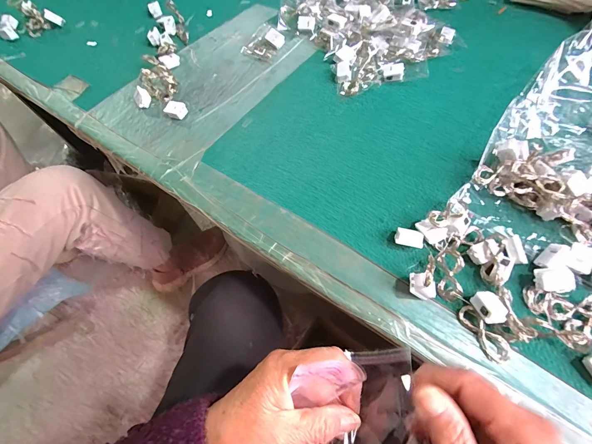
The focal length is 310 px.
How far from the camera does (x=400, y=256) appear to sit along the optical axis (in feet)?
1.064

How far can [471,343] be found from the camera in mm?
280

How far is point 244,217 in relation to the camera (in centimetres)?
35.7

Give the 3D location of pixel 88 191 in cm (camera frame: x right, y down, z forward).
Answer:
(-35.6, -5.2, 52.5)

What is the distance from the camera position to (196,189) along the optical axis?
1.247 ft

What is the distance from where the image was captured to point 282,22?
505 millimetres

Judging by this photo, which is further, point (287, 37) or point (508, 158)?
point (287, 37)

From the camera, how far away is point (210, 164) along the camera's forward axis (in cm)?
39.4

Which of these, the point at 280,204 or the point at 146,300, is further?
the point at 146,300

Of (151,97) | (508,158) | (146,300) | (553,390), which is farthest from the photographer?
(146,300)

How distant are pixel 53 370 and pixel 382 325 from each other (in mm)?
969

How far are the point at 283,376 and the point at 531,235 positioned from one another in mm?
292

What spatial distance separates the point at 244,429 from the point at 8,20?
0.765 metres

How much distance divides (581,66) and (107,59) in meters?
0.670

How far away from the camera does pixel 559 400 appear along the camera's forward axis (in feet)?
0.850

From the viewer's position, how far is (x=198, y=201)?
1.224 ft

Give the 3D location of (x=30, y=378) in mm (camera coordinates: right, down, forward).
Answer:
(-717, 421, 826)

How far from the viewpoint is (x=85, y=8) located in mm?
564

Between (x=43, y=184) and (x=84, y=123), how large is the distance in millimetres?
137

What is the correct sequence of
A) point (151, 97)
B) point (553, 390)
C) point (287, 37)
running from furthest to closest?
point (287, 37), point (151, 97), point (553, 390)

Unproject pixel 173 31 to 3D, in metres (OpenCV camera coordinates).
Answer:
(-0.202, -0.312, 0.503)

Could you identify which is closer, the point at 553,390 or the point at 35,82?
the point at 553,390

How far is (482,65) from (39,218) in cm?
72.6
